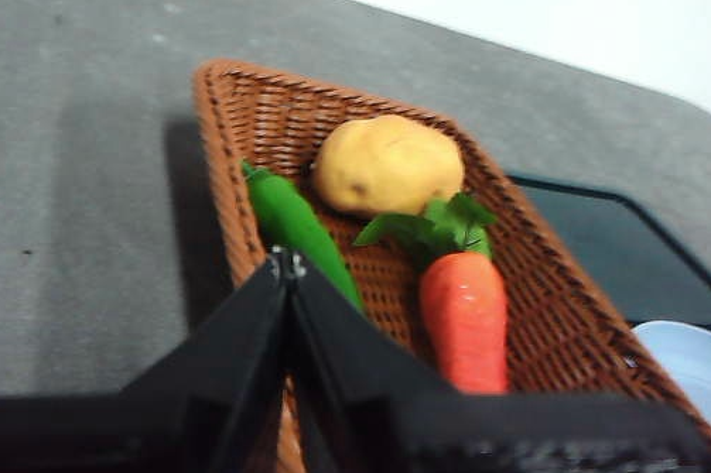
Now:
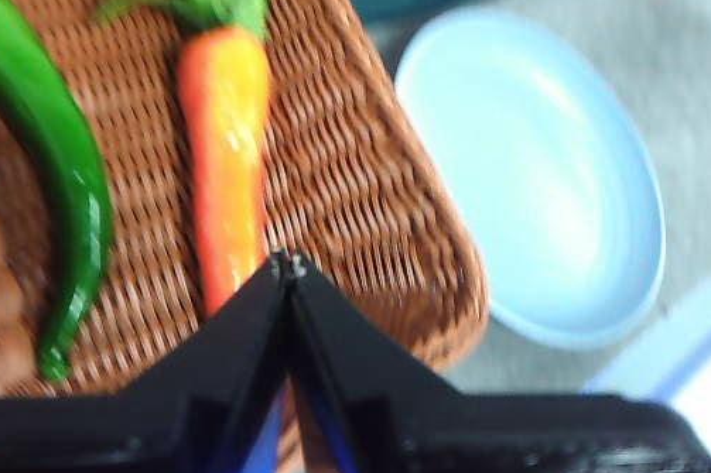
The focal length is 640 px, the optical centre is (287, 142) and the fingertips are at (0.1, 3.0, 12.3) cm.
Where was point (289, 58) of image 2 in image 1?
[515, 299]
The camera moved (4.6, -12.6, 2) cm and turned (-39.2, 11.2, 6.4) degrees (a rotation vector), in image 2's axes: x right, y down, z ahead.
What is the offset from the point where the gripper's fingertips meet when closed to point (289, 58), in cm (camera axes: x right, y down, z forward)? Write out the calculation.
Same point in image 1: (515, 299)
Lens distortion: small
Without the rotation = (515, 299) rotated by (39.2, -11.2, -6.4) degrees = (381, -181)
Disparity in y = -181 - 58 = -239 px
Pixels from centre = -181 - 142 = -323 px
Depth = (focal length × move down - pixels from centre × move ahead) / disparity = (640 × (-12.6) - (-323) × 2) / (-239) = (-8064 - (-646)) / (-239) = -7418 / (-239) = 31.0 cm
Right of the camera = (x - centre x) × depth / focal length = (289 - 287) × 31.0 / 640 = 0.1 cm
Down from the camera = (y - centre y) × depth / focal length = (58 - 142) × 31.0 / 640 = -4.1 cm
Offset = (right, down, depth) - fingertips = (0.1, -4.1, 31.0) - (0.1, 3.0, 12.3) = (0.0, -7.1, 18.7) cm
Between the fingers? no
